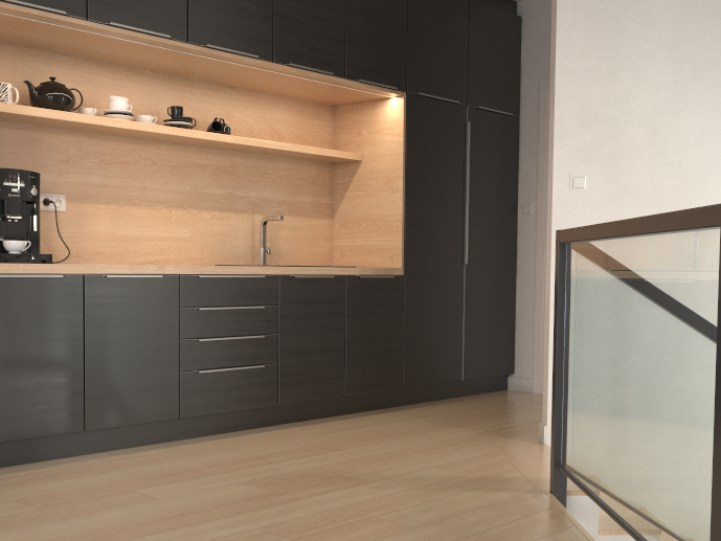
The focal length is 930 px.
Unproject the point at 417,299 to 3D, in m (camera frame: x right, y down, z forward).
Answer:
(0.35, 0.18, 5.70)

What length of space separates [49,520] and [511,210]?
13.5 feet

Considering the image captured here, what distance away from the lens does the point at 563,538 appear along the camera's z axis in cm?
290

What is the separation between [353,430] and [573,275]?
74.0 inches

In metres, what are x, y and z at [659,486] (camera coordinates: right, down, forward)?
(0.78, 0.56, 2.37)

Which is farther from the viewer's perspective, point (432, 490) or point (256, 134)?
point (256, 134)

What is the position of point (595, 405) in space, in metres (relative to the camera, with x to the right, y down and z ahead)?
(0.77, 0.44, 2.99)

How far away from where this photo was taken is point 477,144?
20.1 ft

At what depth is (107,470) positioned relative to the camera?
12.6 ft

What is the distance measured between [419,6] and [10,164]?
2.59m

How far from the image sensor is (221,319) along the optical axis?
462cm

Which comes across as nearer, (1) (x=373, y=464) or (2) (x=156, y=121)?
(1) (x=373, y=464)

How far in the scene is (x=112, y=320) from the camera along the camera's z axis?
4.18 meters

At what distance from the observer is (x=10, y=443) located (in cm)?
389

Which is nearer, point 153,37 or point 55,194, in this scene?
point 153,37

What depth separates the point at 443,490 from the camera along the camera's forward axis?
352 centimetres

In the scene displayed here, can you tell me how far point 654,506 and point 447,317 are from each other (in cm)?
353

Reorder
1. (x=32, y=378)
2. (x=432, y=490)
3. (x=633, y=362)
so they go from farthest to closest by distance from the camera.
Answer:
1. (x=32, y=378)
2. (x=432, y=490)
3. (x=633, y=362)

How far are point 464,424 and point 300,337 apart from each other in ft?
3.31

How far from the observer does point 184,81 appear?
517cm

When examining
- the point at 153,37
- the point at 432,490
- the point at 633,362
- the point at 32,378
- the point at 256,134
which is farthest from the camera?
the point at 256,134

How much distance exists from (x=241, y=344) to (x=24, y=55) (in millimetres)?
1720

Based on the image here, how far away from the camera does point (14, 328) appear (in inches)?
152
